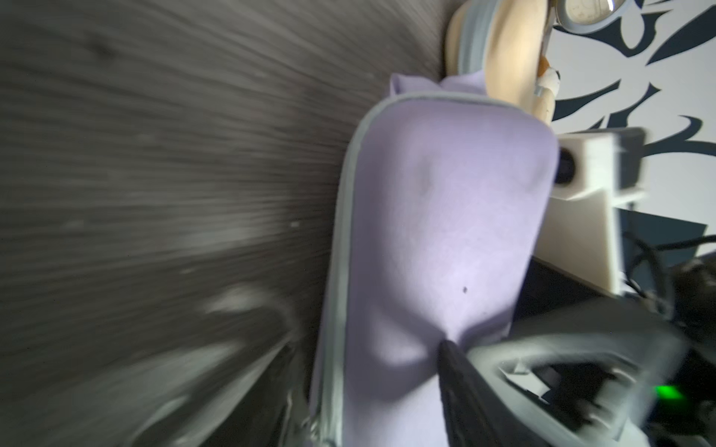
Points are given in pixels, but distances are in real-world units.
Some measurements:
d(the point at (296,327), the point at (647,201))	67.3 cm
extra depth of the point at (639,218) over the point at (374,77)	37.4 cm
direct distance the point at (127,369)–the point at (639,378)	17.2 cm
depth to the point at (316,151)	8.9 cm
